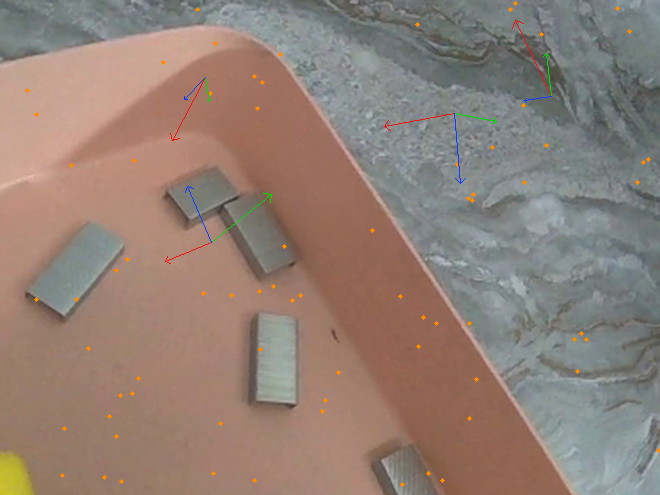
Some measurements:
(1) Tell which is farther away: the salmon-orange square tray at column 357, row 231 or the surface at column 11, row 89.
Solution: the salmon-orange square tray at column 357, row 231
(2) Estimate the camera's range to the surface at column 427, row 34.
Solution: 0.297 m
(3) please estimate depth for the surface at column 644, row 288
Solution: 0.276 m
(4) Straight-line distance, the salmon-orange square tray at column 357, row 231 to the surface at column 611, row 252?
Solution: 0.133 m
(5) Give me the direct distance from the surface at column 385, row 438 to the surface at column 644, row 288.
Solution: 0.136 m
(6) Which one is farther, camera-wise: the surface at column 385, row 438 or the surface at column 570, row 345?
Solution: the surface at column 570, row 345
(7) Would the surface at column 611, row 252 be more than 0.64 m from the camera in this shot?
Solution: no
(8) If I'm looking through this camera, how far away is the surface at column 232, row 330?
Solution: 0.204 m
